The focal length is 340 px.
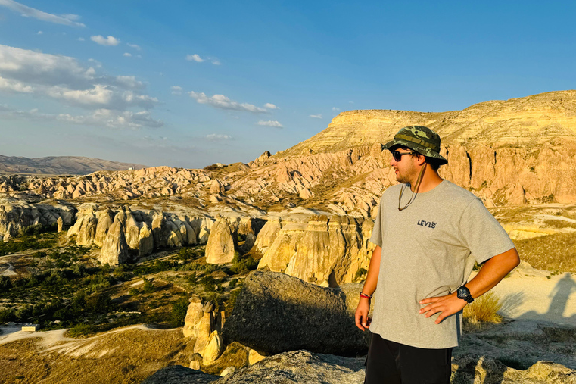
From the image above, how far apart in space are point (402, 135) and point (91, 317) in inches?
792

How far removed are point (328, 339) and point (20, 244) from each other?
125ft

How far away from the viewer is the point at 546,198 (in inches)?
1854

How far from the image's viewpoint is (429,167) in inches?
93.5

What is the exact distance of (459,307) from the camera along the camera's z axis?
6.90 feet

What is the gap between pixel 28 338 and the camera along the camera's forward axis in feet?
45.8

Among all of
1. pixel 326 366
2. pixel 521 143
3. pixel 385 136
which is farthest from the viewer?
pixel 385 136

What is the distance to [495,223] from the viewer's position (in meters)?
2.02

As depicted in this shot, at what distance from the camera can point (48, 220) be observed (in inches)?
1709

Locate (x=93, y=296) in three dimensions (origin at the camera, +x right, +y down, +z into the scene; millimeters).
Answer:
(-12053, 6474, 20954)

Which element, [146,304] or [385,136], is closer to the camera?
[146,304]

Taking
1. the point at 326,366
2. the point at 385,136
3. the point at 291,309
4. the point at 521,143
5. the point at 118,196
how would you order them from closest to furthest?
1. the point at 326,366
2. the point at 291,309
3. the point at 521,143
4. the point at 118,196
5. the point at 385,136

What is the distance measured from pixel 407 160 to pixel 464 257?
0.75 meters

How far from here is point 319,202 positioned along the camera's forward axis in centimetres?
5397

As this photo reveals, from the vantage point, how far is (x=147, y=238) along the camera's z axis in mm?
33548

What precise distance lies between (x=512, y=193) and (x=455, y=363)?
54.4m

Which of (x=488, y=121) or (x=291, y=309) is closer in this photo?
(x=291, y=309)

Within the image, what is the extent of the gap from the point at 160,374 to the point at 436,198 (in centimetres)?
480

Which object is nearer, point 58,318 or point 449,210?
point 449,210

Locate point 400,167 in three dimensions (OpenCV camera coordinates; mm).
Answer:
(822, -183, 2482)

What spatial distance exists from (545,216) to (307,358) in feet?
96.7

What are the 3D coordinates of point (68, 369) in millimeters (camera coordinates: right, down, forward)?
(-7247, 5873, 11168)

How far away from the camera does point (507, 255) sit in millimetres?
2015
